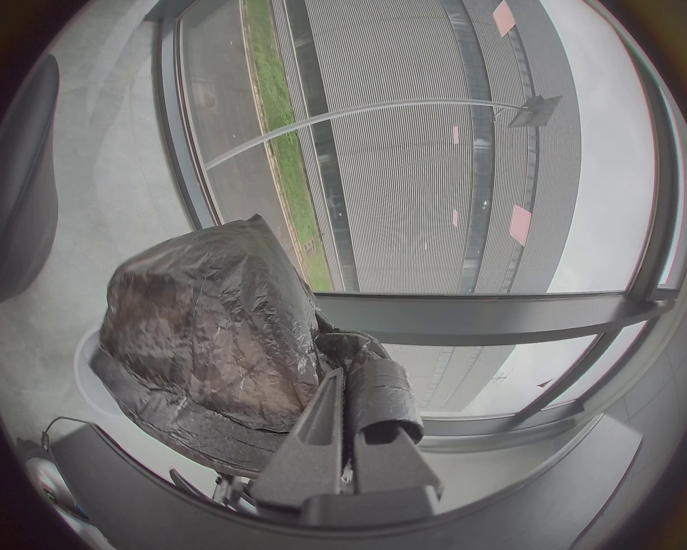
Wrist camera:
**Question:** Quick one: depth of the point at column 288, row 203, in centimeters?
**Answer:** ~70.7 cm.

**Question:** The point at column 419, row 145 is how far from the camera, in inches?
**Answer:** ~19.7 in.

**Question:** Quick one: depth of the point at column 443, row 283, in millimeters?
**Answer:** ~628 mm.

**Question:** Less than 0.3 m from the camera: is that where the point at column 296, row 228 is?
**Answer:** No.

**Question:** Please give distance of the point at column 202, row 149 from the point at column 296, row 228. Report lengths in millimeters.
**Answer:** ~473 mm.

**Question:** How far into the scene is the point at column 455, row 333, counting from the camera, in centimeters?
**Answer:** ~46.4 cm.

